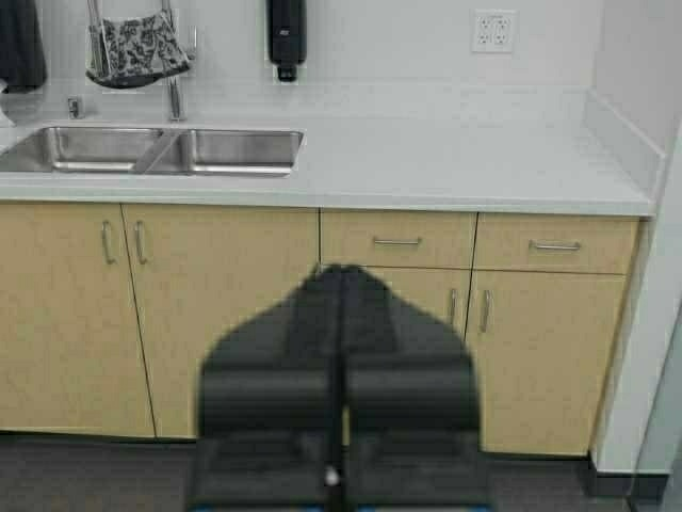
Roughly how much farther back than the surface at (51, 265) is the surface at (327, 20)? Around 26 cm.
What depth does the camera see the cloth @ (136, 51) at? Around 168 cm.
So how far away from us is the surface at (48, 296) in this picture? Around 155 cm.
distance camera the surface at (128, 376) Around 165 cm.
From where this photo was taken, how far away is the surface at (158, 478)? Around 172 cm.
